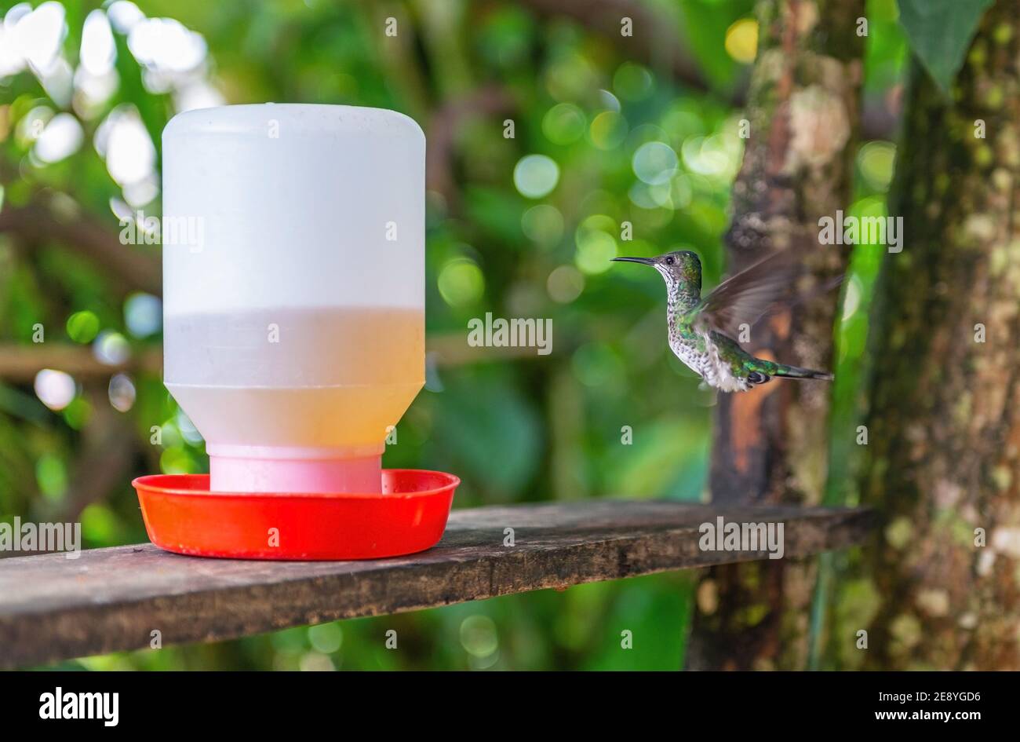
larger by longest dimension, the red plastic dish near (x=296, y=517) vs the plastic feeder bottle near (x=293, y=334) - The plastic feeder bottle
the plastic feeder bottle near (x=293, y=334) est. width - 4.4 in
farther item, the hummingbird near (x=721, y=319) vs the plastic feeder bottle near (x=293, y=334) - The hummingbird
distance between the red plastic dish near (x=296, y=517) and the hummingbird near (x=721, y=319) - 9.8 in
